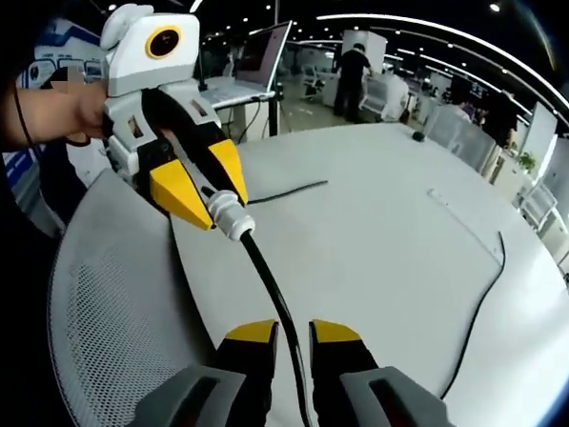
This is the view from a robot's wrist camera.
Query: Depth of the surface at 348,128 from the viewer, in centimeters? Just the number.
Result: 75
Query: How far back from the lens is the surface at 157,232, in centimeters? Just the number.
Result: 30
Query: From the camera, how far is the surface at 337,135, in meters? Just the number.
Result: 0.67
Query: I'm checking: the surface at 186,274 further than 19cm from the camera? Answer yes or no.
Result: yes
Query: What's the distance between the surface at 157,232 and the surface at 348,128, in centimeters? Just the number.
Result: 76
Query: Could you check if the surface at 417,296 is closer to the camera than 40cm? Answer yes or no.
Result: yes
